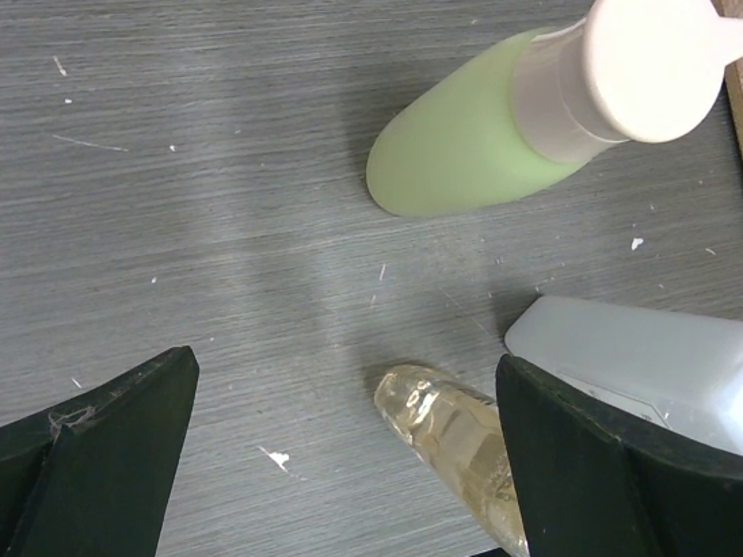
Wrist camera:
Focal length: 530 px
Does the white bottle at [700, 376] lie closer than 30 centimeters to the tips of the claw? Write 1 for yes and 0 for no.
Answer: 1
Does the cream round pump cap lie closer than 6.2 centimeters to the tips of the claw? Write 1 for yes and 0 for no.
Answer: 0
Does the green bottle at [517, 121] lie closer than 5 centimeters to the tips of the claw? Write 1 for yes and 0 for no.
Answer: 0
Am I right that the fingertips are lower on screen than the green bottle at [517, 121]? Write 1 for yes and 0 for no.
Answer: 1
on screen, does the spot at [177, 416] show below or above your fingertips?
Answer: below
